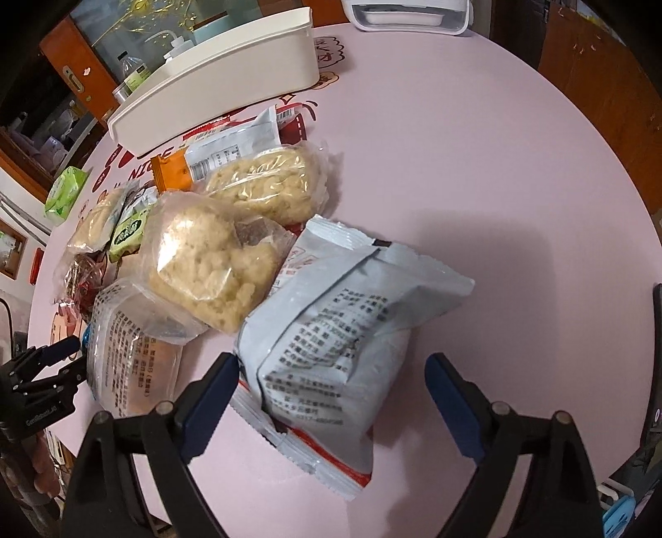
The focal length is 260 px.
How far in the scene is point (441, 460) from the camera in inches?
4.03

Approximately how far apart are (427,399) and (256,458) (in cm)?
10.3

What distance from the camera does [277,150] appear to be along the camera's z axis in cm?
15.6

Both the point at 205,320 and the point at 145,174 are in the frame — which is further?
the point at 145,174

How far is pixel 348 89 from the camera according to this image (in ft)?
0.713

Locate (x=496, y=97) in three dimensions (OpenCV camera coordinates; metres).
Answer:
(0.193, -0.221, 0.187)

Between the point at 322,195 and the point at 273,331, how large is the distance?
0.095m

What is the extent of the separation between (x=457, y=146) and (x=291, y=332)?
7.60 inches

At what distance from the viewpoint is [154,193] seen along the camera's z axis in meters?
0.198

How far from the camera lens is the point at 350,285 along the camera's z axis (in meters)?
0.097

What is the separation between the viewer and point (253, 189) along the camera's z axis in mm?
145

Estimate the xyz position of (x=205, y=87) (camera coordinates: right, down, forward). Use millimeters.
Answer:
(-144, -225, 195)

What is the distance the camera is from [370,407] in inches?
3.62

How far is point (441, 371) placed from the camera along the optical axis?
0.089 meters

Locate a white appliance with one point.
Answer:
(409, 12)

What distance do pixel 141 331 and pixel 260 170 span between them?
0.124m

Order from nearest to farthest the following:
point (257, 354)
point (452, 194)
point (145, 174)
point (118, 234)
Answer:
point (257, 354)
point (452, 194)
point (118, 234)
point (145, 174)

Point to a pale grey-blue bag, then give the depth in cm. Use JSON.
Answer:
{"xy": [343, 331], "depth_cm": 8.9}

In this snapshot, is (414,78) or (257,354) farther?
(414,78)
